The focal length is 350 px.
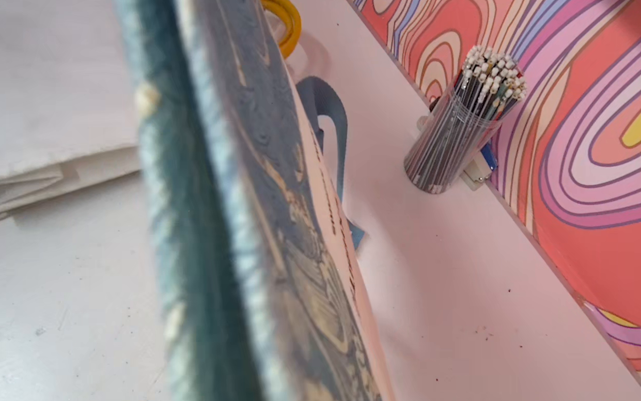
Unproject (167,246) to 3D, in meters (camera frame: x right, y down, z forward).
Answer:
(-0.021, 0.006, 0.052)

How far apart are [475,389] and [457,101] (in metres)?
0.333

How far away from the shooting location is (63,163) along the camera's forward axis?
38.4cm

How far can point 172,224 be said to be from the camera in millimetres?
53

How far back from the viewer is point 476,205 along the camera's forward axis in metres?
0.538

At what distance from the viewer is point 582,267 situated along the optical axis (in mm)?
495

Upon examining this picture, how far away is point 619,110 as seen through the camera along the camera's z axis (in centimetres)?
41.5

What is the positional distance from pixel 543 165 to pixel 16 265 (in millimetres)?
668

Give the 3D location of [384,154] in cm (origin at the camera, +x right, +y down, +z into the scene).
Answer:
(10.3, -6.6, 55.1)

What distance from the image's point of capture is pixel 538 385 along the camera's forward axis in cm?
40.1

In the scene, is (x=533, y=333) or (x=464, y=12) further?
(x=464, y=12)

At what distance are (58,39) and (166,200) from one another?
522 millimetres

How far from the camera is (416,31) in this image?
0.659 metres

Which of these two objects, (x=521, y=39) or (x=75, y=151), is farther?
(x=521, y=39)

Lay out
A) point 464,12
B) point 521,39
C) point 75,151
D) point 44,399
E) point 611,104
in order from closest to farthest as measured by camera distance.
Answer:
point 44,399, point 75,151, point 611,104, point 521,39, point 464,12

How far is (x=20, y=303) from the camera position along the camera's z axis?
1.180ft

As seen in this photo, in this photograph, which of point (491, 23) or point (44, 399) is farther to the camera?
point (491, 23)

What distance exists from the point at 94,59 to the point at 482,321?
56.6 cm

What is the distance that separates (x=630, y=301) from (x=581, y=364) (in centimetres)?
12.2

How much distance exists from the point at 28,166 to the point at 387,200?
391 millimetres

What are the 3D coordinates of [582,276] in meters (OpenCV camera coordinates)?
(0.426, 0.113, 0.499)

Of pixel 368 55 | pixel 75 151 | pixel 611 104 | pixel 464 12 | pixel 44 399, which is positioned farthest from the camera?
pixel 368 55

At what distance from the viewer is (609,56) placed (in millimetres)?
413
